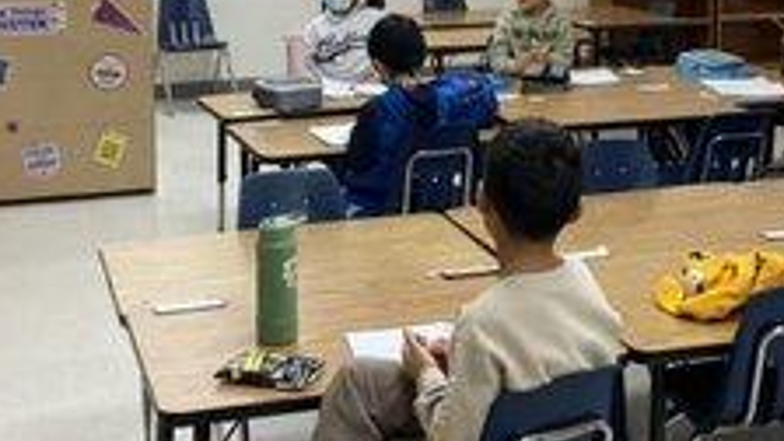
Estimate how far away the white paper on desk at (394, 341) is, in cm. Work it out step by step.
Edges: (347, 349), (450, 337)
True size ≈ 20.2 cm
Size in the image = √((450 - 347)² + (349 - 337)²) = 104 px
Focal length ≈ 1350 px
Depth = focal length · true size / size in the image = 1350 · 20.2 / 104 = 262.2 cm
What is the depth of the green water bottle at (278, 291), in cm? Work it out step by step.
Edges: (278, 215), (277, 351)
True size ≈ 26.1 cm
Size in the image = √((278 - 277)² + (351 - 215)²) = 136 px
Depth = focal length · true size / size in the image = 1350 · 26.1 / 136 = 259.1 cm
